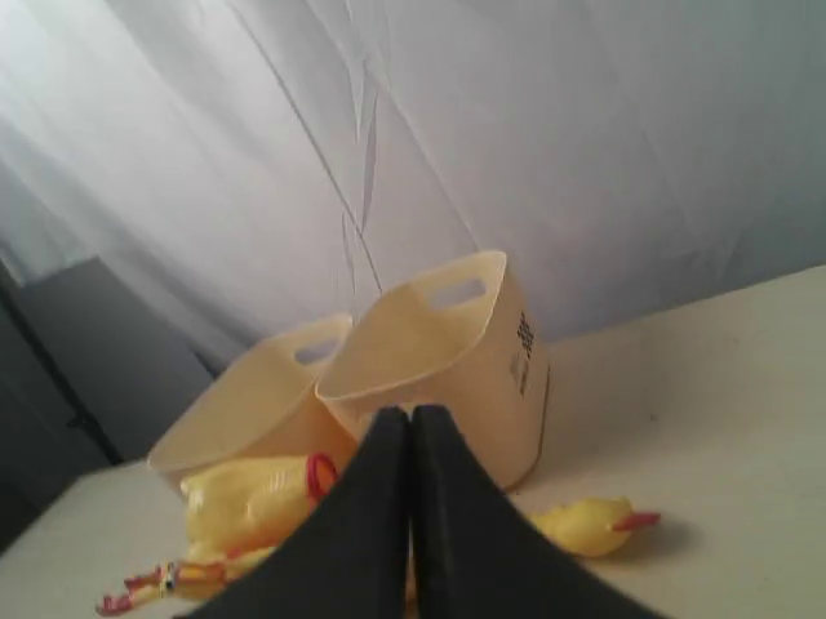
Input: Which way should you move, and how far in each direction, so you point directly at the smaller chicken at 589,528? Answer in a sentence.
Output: You'd go 12 centimetres to the right and 23 centimetres down.
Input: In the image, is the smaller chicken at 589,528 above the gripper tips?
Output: No.
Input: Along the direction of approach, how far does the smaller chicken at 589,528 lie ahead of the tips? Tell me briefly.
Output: Looks like 25 centimetres.
